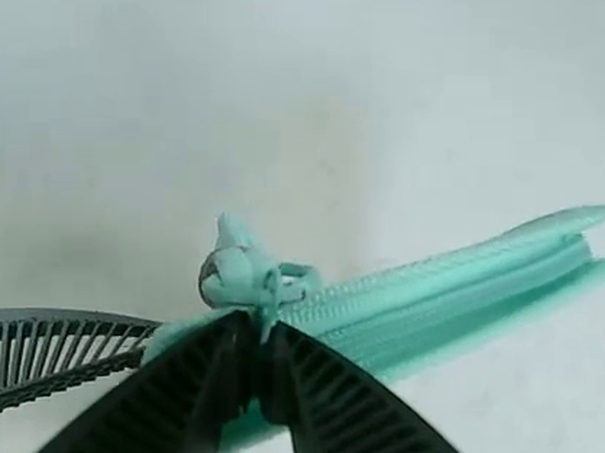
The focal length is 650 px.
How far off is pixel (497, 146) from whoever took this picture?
36.3 cm
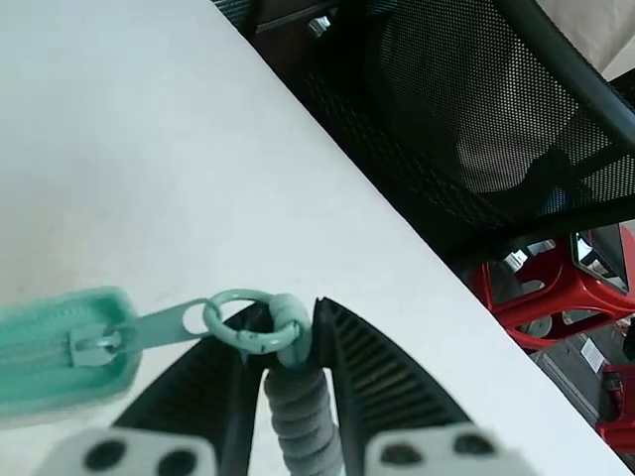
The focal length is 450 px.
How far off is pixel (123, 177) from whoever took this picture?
36.8 cm
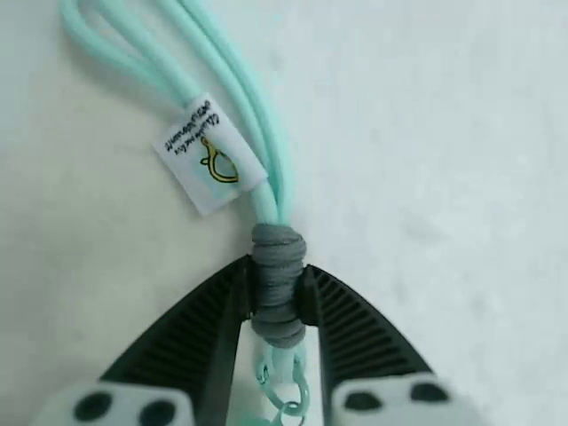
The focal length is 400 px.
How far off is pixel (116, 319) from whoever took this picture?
15.9 cm
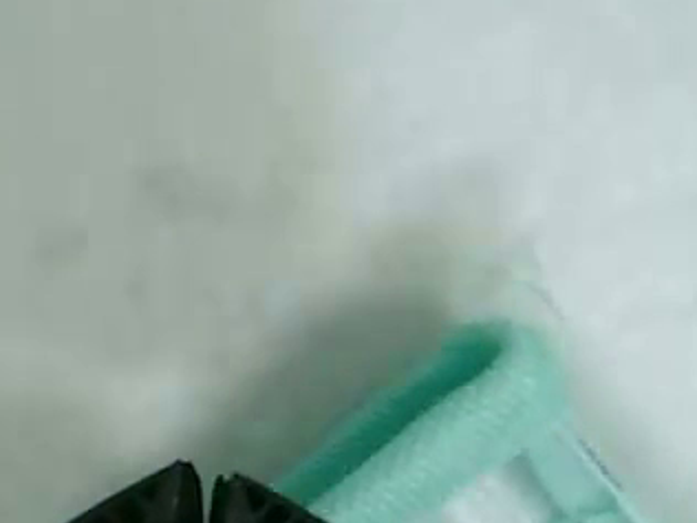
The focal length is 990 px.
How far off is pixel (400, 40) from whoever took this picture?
14.7 cm
